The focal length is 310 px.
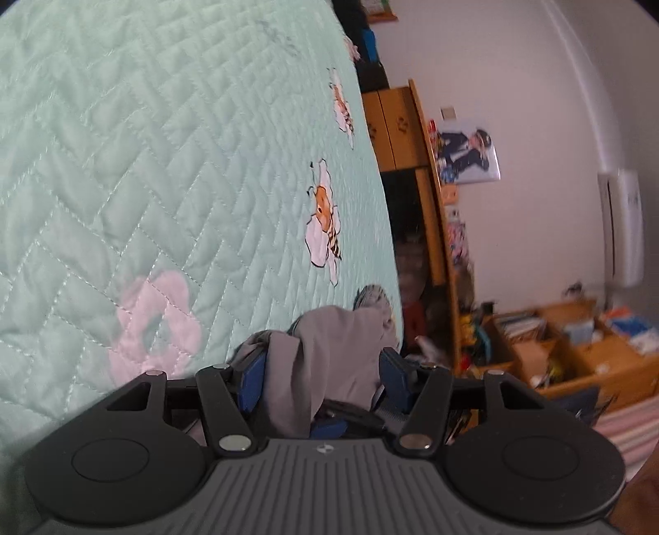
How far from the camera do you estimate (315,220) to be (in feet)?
0.866

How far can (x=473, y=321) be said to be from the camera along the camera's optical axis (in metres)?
1.736

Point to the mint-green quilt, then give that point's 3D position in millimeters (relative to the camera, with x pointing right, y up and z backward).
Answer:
(165, 144), at (-63, 54, -101)

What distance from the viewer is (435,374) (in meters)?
0.090

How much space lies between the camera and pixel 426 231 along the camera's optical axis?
1356mm

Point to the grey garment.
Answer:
(330, 354)

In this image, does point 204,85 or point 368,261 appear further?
point 368,261

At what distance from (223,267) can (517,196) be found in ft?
6.853

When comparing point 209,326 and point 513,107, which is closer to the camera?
point 209,326

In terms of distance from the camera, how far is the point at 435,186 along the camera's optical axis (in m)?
1.277

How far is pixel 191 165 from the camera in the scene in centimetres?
11.7

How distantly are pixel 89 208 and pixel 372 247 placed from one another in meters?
0.510

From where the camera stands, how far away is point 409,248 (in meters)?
1.620

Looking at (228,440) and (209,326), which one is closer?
(228,440)

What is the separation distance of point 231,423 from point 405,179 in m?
1.502

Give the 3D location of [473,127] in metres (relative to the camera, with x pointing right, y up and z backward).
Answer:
(0.975, 0.978, -1.605)

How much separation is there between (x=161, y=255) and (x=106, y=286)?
27mm

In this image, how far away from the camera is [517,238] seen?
67.63 inches

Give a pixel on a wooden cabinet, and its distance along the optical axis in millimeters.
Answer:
[404,132], 1270 millimeters

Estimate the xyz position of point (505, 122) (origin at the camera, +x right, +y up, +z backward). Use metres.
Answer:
(1.211, 1.040, -1.538)
